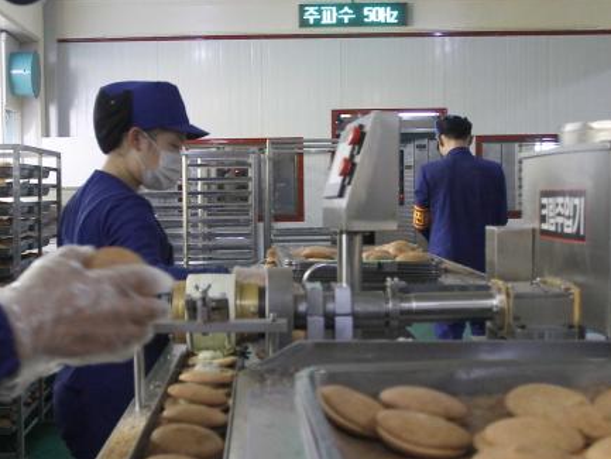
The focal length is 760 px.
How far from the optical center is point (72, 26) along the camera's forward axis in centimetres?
758

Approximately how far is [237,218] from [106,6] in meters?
3.24

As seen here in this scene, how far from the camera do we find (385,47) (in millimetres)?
7735

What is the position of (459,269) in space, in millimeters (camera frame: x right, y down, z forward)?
(565, 146, 2869)

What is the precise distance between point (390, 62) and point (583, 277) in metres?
6.60

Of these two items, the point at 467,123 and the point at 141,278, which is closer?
the point at 141,278

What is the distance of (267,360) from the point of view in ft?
4.37

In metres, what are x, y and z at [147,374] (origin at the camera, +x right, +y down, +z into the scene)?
(-0.38, 0.35, 1.80)

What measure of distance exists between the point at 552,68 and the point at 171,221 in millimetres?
4374

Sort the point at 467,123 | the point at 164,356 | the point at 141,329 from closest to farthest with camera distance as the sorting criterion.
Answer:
the point at 141,329
the point at 164,356
the point at 467,123

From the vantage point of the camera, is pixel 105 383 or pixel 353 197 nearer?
pixel 353 197

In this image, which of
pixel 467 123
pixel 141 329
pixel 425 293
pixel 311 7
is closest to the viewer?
pixel 141 329

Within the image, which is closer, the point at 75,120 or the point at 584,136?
the point at 584,136

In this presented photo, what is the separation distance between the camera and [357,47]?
7.74 metres

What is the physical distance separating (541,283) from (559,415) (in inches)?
14.9

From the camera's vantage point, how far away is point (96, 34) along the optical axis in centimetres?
760

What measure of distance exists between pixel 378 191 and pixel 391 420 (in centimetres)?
54

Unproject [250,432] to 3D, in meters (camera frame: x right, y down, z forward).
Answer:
(-0.08, 0.28, 1.05)

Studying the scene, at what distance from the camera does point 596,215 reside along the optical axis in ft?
4.43

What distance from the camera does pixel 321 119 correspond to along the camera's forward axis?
305 inches

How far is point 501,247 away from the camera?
71.5 inches

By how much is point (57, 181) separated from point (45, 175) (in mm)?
301

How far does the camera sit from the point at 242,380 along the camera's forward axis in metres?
1.28
